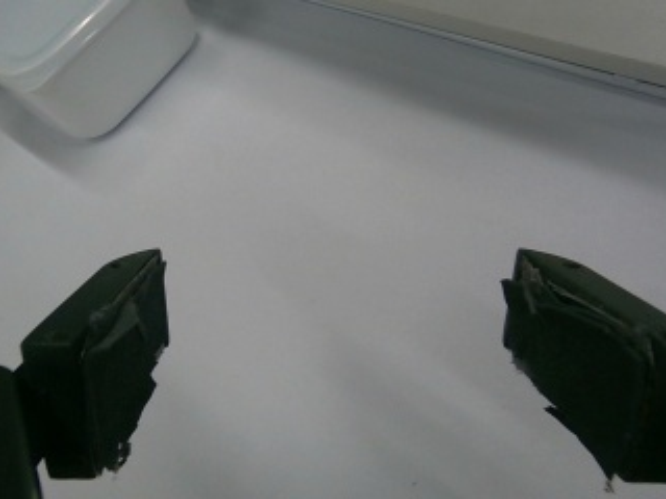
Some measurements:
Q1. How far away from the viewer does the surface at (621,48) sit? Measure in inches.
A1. 8.1 in

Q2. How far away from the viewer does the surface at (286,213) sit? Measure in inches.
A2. 8.7 in

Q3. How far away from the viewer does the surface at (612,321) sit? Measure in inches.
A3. 2.8 in

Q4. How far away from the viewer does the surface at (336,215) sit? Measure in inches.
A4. 8.4 in

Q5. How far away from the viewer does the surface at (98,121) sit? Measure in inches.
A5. 10.6 in

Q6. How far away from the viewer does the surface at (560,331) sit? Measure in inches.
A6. 3.2 in

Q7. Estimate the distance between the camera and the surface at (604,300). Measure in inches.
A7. 3.0 in

